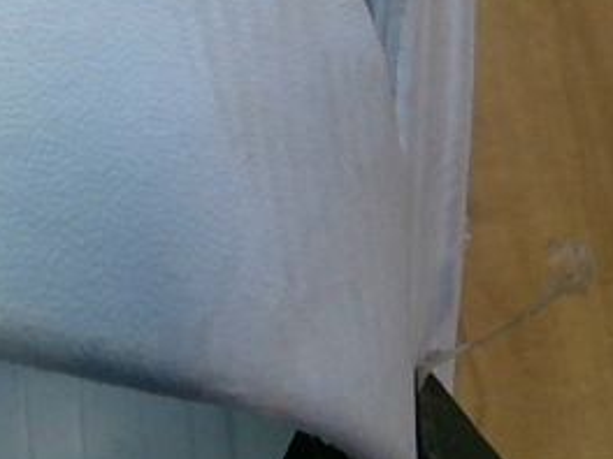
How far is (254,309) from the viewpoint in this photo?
6.9cm

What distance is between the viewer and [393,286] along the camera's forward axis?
81mm

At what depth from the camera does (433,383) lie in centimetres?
8.9

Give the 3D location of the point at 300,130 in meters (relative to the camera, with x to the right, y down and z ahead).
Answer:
(0.000, -0.008, 0.074)

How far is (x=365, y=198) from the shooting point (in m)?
0.08

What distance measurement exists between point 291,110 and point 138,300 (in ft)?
0.07

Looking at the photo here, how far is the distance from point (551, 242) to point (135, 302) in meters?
0.40

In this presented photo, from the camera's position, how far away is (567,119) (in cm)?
46.4

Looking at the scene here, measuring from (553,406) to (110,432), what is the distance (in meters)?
0.34

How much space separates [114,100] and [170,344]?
0.060ft

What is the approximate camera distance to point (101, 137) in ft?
0.22

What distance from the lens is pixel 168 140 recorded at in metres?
0.07

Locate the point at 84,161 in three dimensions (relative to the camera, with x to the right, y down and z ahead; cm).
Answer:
(-1.6, -0.5, 6.6)

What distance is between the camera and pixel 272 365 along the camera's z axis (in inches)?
2.75

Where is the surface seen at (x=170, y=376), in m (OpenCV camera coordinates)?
(-0.010, 0.011, 0.066)

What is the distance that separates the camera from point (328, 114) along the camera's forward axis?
7.6cm
